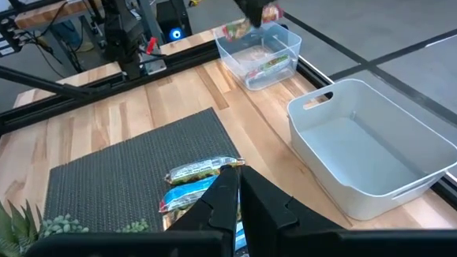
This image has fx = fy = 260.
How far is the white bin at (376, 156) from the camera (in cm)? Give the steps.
Actual size ≈ 20.2 cm
Edges: (325, 87), (415, 198)
Apparent size = √((415 − 325)² + (198 − 87)²) = 143 px
Depth = focal length × actual size / apparent size = 260 × 20.2 / 143 = 36.7 cm
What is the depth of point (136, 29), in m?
0.597
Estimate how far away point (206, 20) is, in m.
3.025
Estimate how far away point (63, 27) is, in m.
1.639
